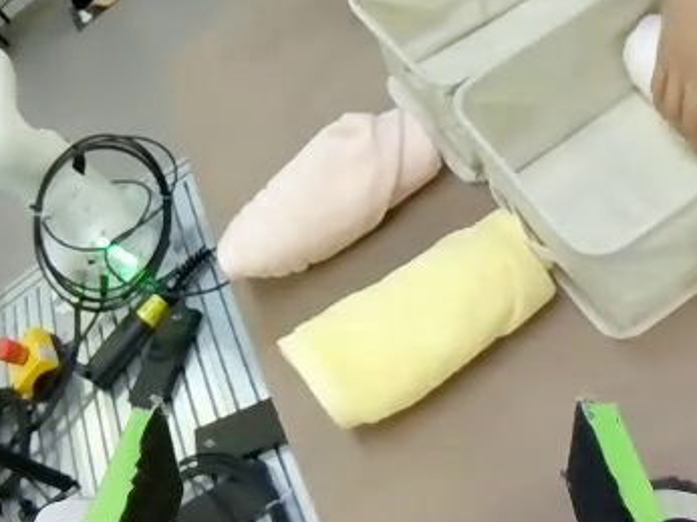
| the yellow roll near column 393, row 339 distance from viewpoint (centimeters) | 57.4 |
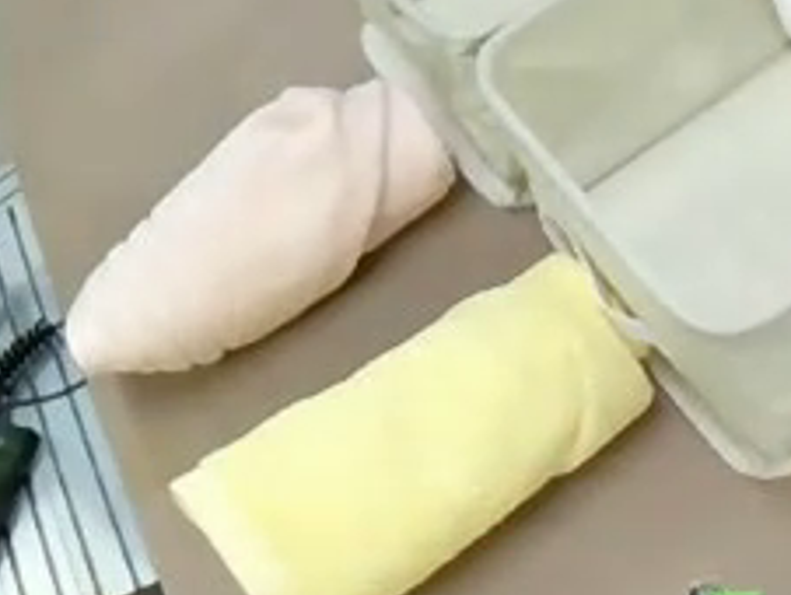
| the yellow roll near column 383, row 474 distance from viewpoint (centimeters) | 57.5 |
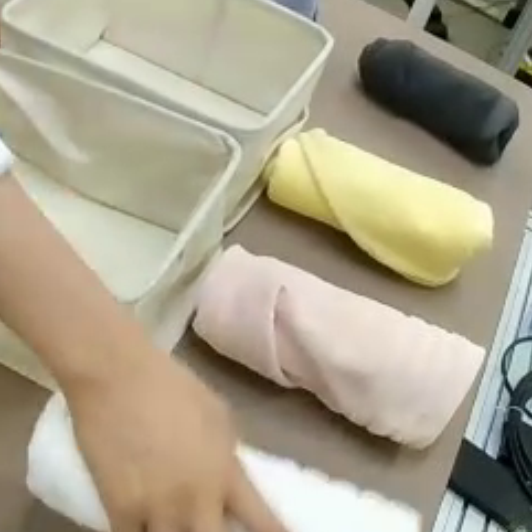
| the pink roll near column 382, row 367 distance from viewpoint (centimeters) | 63.7 |
